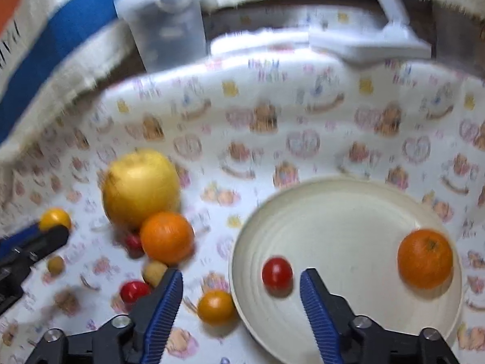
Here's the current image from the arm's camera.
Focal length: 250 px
<question>In this photo, which way should my eyes move to go from the cherry tomato located at (276,270) to the small orange located at (425,254), right or left?</question>
<answer>Right</answer>
<question>Suppose the picture is mirrored left-to-right. Is the small orange located at (425,254) then to the right or left of the cherry tomato located at (276,270)?</question>
<answer>Left</answer>
<question>To move the plate located at (344,226) off the picture by the shortest route, should it be slid right or left?</question>
<answer>Right</answer>
